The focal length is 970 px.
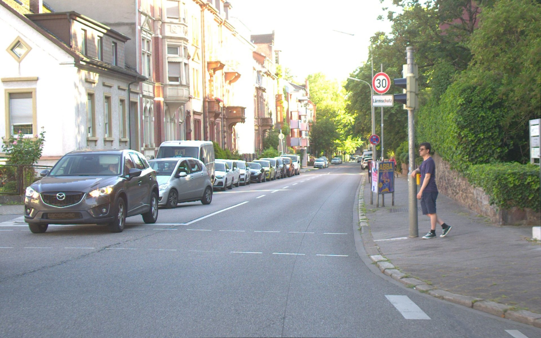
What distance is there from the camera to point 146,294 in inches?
417

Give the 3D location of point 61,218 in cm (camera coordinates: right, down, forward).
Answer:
(-396, 100, 1843)

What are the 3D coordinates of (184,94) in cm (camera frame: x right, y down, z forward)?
(-515, -430, 5898)

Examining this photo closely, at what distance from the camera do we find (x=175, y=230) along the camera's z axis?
758 inches

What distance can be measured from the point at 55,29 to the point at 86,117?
13.5ft

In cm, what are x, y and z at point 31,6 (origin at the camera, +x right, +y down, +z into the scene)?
(-1117, -743, 4546)

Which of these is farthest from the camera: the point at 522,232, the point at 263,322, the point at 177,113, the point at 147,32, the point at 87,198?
the point at 177,113

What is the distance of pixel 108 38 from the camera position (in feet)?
155

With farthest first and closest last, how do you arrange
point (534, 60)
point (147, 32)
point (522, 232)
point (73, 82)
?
1. point (147, 32)
2. point (73, 82)
3. point (534, 60)
4. point (522, 232)

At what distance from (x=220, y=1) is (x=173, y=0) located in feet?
71.8

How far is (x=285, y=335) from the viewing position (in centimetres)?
835

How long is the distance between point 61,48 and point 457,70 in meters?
19.2

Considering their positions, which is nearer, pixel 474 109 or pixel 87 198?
pixel 87 198

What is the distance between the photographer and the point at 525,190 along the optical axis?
17965mm

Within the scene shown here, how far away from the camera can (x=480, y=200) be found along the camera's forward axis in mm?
23072

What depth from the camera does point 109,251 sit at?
50.2ft

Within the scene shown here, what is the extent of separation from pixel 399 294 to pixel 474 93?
12.3 meters

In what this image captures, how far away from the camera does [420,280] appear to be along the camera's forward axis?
11897 millimetres

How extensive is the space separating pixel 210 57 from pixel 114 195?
55767mm

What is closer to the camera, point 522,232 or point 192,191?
point 522,232

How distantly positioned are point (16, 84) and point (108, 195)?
24906 millimetres

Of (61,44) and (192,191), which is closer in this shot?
(192,191)

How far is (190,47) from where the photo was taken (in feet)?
195
